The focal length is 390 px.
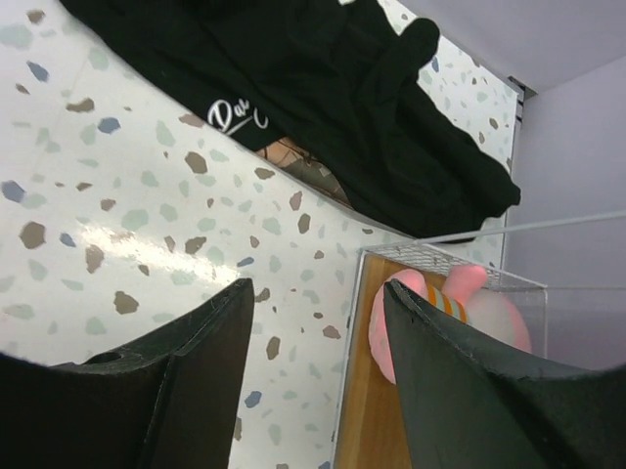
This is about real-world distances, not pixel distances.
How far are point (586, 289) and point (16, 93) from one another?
583 millimetres

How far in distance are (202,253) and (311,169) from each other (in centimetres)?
12.6

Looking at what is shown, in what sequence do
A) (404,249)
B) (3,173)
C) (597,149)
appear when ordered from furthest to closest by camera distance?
1. (597,149)
2. (404,249)
3. (3,173)

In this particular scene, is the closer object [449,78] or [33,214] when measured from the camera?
[33,214]

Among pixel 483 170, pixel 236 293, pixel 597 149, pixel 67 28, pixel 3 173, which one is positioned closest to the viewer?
pixel 236 293

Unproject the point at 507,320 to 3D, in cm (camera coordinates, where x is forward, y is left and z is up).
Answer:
(35.9, -17.5, -7.6)

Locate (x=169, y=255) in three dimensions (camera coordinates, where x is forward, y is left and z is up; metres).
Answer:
(0.310, 0.122, -0.012)

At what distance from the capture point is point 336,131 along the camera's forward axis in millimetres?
368

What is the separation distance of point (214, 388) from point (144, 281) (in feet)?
0.75

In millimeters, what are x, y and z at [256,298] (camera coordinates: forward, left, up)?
(341, 57, -51)

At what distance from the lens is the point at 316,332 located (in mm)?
366

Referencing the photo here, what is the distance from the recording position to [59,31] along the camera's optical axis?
28.9 cm

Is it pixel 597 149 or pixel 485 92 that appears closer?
pixel 597 149

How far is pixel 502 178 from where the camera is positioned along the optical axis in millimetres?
450

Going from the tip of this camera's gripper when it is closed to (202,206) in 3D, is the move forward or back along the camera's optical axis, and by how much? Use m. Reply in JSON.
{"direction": "forward", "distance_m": 0.178}

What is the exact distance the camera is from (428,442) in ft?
0.29

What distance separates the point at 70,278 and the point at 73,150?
0.10 meters

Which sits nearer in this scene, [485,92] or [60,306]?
[60,306]

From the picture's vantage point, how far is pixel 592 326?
0.43 meters

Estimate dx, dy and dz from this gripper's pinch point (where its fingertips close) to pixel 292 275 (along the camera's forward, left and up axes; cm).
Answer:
(21.2, 2.5, -1.5)

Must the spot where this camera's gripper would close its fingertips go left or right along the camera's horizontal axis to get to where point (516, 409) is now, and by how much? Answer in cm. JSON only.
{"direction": "right", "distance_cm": 2.8}

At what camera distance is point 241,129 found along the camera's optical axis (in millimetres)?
344

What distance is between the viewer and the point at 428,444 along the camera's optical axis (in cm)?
8.9

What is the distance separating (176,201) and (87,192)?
6.4 centimetres

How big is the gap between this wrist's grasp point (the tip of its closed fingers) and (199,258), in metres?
0.20

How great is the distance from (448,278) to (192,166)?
26.0 cm

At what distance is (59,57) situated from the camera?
0.943 ft
